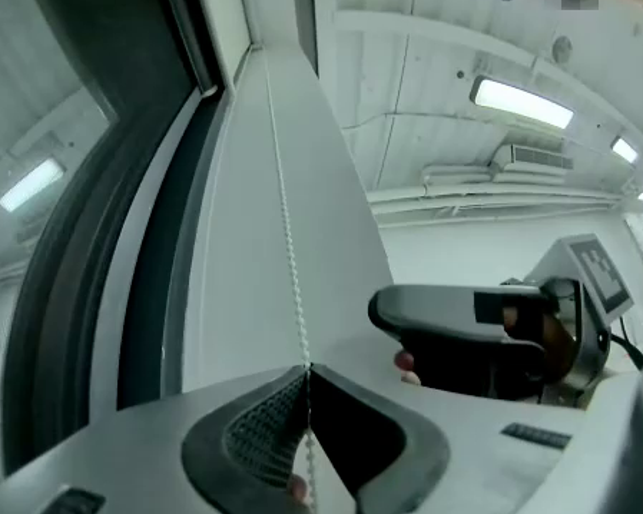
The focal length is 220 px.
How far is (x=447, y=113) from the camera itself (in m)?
1.479

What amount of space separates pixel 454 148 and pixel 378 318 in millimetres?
2362

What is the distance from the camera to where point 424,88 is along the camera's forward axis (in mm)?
1290

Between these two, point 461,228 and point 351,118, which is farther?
point 461,228

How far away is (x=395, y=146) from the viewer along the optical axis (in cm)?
177.8

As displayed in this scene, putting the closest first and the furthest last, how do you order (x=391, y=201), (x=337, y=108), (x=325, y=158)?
(x=325, y=158) → (x=337, y=108) → (x=391, y=201)

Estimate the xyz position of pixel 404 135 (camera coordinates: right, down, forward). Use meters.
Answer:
(0.721, -1.048, 1.672)

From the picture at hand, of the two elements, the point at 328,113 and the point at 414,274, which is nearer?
the point at 328,113

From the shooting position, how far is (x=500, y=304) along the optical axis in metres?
0.089

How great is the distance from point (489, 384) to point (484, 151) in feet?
8.556

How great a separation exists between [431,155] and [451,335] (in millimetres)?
2285

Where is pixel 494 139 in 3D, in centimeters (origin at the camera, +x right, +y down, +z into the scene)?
(172.2, -116.3, 168.2)

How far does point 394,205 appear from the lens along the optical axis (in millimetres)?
1874

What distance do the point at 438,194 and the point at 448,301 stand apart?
6.688ft

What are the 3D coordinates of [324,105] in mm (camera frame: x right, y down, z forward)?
(10, -354, 445)

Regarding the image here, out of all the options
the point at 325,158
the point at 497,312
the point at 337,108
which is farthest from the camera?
the point at 337,108

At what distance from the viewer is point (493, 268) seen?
76.94 inches

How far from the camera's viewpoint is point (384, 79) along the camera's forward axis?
123.4 cm

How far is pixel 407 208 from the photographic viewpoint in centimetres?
187.1

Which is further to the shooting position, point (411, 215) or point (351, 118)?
point (411, 215)

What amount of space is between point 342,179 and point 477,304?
0.267 m

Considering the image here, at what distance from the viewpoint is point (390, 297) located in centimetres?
11.4

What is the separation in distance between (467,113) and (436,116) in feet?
1.003
